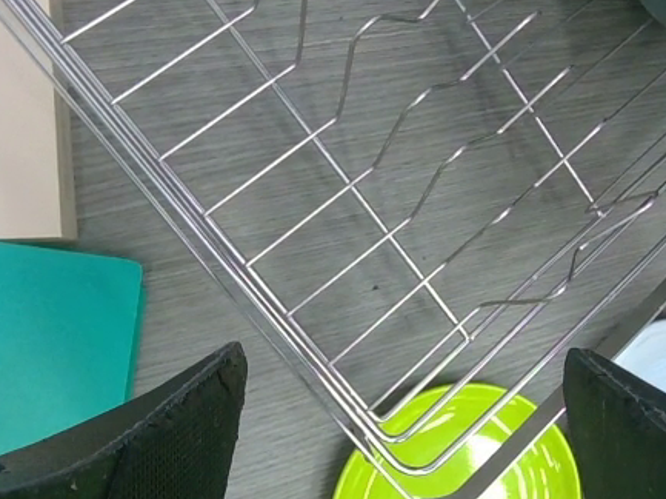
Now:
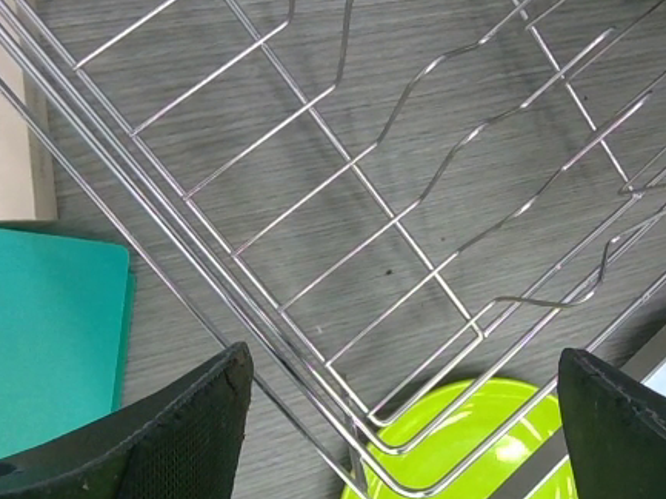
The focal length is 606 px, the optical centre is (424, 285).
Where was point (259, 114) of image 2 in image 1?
[260, 146]
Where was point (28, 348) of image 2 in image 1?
[49, 355]
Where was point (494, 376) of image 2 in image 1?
[471, 380]
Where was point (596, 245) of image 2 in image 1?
[563, 262]
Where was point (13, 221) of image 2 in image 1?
[40, 238]
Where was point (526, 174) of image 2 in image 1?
[498, 200]
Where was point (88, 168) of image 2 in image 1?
[107, 193]
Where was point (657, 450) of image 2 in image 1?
on the gripper
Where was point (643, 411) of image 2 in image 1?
on the gripper
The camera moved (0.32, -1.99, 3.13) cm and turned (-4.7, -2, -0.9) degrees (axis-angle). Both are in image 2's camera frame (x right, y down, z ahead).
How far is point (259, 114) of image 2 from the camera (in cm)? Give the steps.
In image 1: (260, 146)
Lens distortion: small
Without the rotation = (260, 146) rotated by (4.7, 2, 0.9) degrees = (282, 92)
Parallax in x = 282 − 259 = 23 px
Pixels from centre = 282 − 424 = -142 px
Depth = (focal length × move right − pixels from centre × move ahead) / parallax = (606 × 0.32 − (-142) × 3.13) / 23 = (193.92 − (-444.46)) / 23 = 638.38 / 23 = 27.8 cm
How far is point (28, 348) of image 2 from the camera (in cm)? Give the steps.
In image 1: (49, 355)
Lens distortion: small
Without the rotation = (49, 355) rotated by (4.7, 2, 0.9) degrees = (79, 299)
Parallax in x = 79 − 28 = 51 px
Pixels from centre = 79 − 424 = -345 px
Depth = (focal length × move right − pixels from centre × move ahead) / parallax = (606 × 0.32 − (-345) × 3.13) / 51 = (193.92 − (-1079.85)) / 51 = 1273.77 / 51 = 25.0 cm
